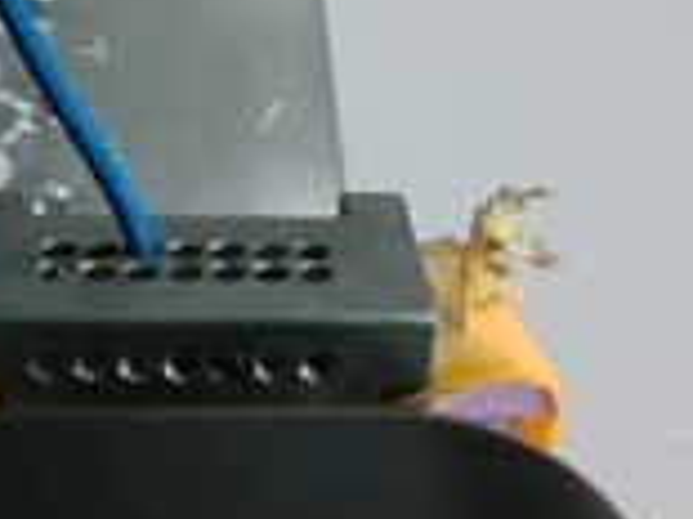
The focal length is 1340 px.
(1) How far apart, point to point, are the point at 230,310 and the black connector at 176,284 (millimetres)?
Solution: 6 millimetres
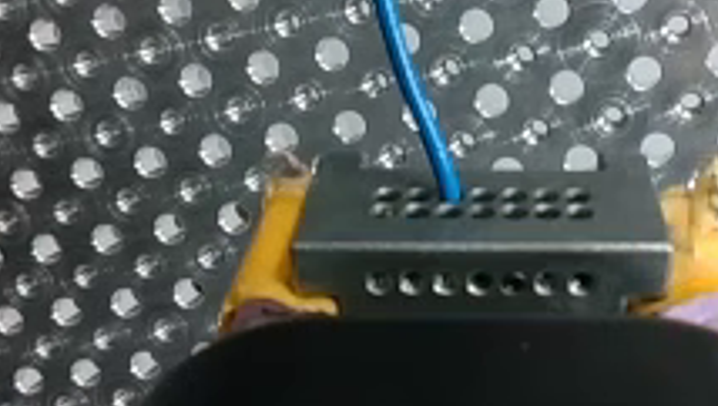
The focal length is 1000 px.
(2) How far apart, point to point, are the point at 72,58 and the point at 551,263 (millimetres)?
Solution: 209 millimetres
